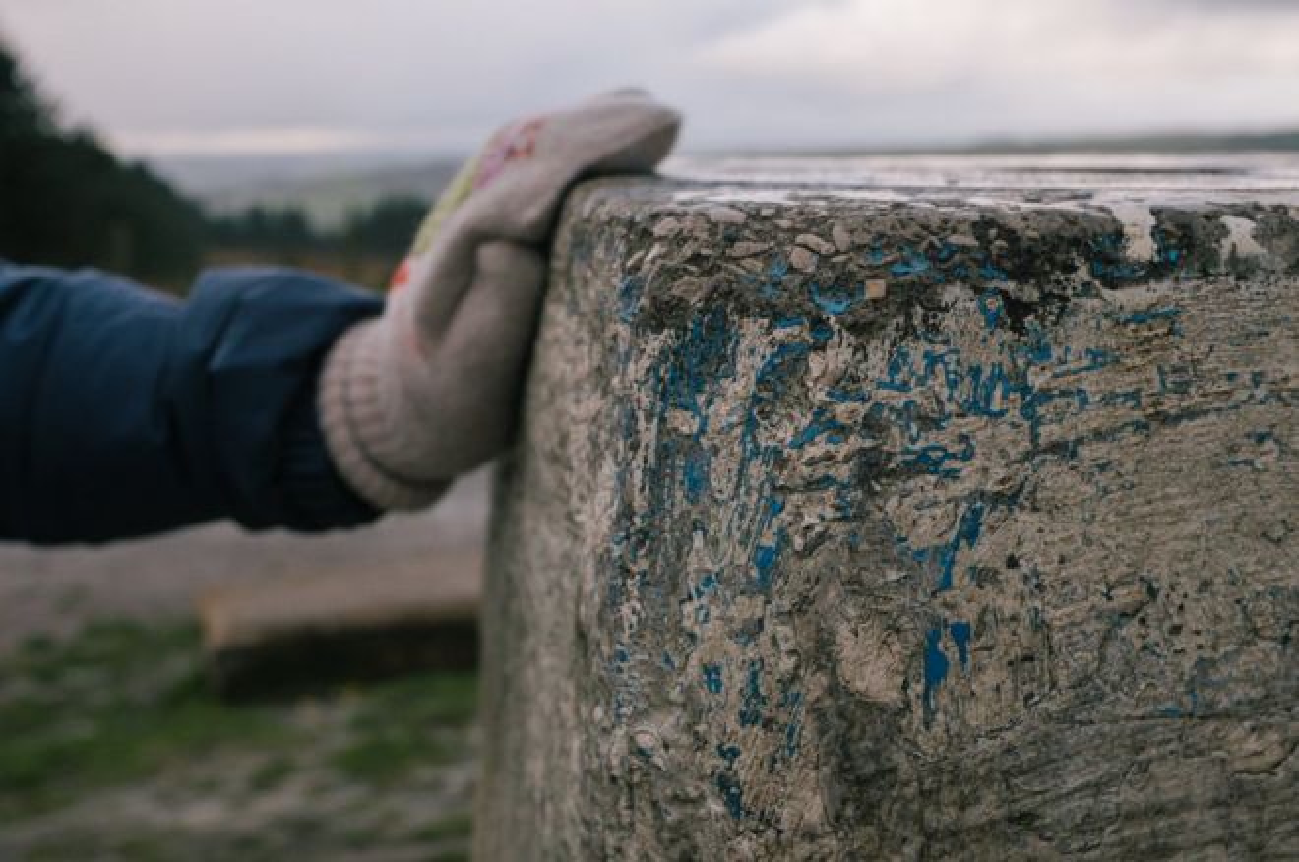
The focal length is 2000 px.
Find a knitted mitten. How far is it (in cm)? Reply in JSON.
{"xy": [471, 304], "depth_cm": 69.7}
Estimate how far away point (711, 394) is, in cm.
54.3
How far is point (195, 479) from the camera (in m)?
0.774
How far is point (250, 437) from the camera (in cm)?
75.3
